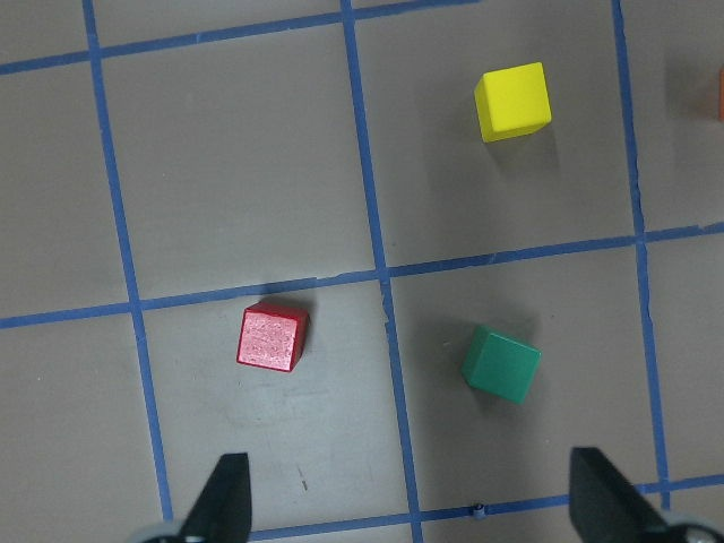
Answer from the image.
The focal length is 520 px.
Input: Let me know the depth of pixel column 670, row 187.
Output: Approximately 19.1 inches.
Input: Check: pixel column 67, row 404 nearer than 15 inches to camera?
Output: No.
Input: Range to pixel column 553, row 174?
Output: Approximately 19.1 inches.
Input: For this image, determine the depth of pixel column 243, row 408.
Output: Approximately 19.9 inches.
